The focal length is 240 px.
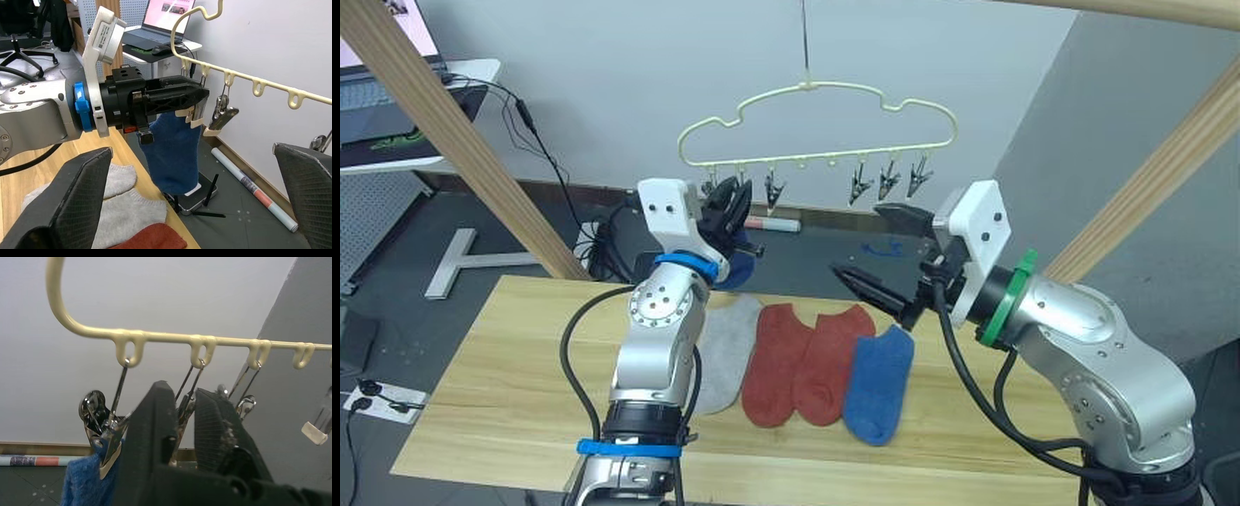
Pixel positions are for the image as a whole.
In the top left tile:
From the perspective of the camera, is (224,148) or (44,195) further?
(224,148)

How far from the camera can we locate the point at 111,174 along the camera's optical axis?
0.429 m

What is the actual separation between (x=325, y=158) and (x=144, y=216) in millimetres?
320

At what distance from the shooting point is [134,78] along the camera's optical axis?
22.2 centimetres

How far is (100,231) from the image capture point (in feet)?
1.095

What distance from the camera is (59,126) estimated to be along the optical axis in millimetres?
221

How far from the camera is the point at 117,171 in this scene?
0.437 metres

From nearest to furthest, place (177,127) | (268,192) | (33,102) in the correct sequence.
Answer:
(33,102)
(177,127)
(268,192)

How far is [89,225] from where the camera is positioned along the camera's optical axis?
0.256 feet

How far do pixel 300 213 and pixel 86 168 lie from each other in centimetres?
7.8

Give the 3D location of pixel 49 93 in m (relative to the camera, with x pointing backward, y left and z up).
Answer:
(-0.210, 0.103, 0.028)

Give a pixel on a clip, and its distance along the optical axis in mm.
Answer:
(222, 114), 244 mm

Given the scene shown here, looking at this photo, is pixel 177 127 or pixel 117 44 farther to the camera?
pixel 177 127

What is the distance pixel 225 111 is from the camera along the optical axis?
9.57 inches

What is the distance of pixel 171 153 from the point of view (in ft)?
1.099

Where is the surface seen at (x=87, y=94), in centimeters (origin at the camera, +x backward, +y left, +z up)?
(-22.2, 7.3, 2.8)

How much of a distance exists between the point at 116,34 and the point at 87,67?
38mm

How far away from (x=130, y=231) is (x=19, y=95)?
232 millimetres
